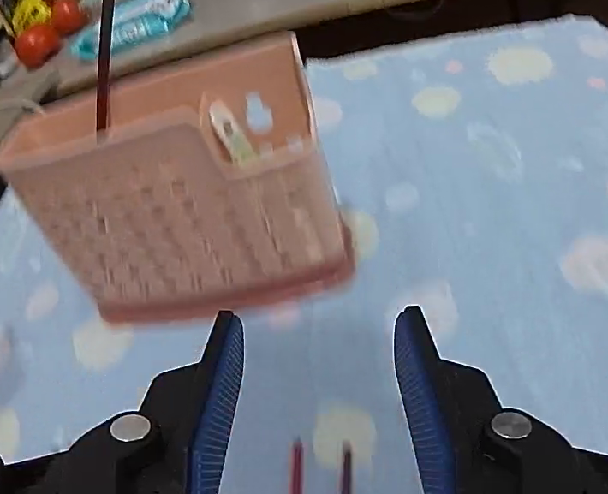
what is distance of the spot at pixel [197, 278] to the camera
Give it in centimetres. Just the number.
32.7
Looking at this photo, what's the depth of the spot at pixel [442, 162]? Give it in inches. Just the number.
15.2
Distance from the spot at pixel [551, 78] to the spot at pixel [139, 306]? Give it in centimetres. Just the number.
38.7
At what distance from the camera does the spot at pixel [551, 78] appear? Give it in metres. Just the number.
0.416
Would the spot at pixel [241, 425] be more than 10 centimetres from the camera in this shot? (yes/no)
Yes.
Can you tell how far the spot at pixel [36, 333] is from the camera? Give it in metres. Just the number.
0.381
